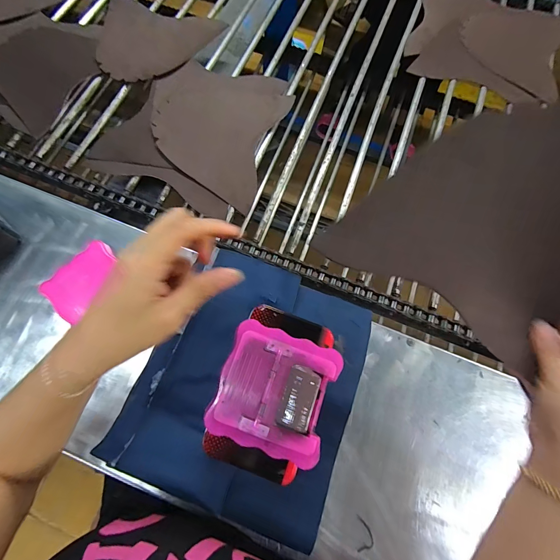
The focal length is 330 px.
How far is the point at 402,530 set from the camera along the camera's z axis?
40.4 centimetres

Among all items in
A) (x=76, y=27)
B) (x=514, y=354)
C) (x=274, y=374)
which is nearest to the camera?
(x=274, y=374)

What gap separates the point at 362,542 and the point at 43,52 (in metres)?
0.964

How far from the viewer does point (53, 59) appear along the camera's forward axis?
610 mm

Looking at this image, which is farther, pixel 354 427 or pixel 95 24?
pixel 95 24

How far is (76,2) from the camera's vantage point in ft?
2.077

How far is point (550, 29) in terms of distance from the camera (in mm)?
705

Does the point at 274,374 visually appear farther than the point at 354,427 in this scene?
No

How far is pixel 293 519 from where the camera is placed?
38.6 centimetres

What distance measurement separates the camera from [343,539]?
1.290ft

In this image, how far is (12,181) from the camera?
0.462 metres

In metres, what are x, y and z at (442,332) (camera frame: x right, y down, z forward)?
(0.236, 0.076, 0.498)

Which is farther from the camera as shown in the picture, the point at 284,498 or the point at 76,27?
the point at 76,27

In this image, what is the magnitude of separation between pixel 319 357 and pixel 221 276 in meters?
0.145

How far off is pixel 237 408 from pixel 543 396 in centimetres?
27.6

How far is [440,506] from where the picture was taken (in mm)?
411

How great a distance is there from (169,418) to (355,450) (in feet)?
0.769

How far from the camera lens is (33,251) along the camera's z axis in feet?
1.488

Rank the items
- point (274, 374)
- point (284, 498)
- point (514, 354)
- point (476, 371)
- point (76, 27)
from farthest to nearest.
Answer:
point (76, 27)
point (476, 371)
point (284, 498)
point (514, 354)
point (274, 374)

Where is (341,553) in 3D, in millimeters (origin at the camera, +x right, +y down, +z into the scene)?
(67, 309, 389)

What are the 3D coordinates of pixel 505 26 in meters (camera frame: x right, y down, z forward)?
(0.472, -0.534, 0.696)

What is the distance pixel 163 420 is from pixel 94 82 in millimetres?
600

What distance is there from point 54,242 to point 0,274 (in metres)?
0.080
